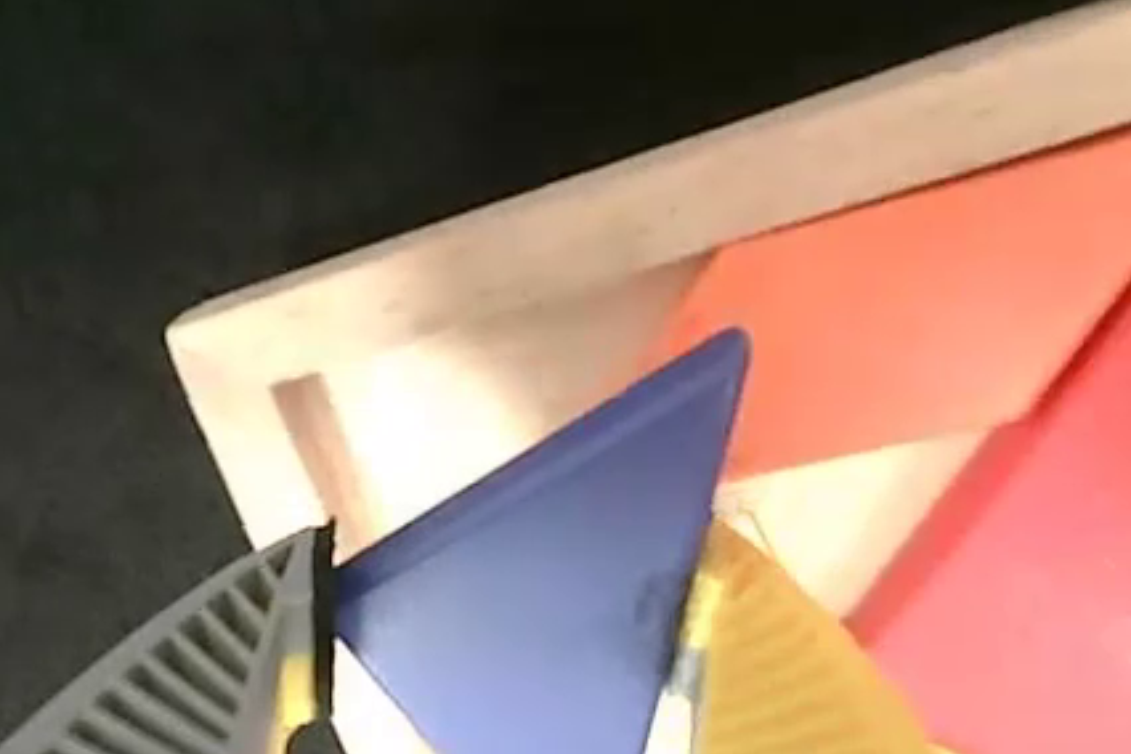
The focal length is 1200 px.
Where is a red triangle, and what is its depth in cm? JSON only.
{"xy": [1089, 622], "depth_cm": 12.7}
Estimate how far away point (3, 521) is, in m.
0.161
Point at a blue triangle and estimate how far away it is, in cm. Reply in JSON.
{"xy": [513, 617], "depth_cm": 11.5}
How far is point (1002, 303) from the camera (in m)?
0.118
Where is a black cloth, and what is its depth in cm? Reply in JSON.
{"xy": [6, 59], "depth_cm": 13.7}
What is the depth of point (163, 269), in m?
0.143
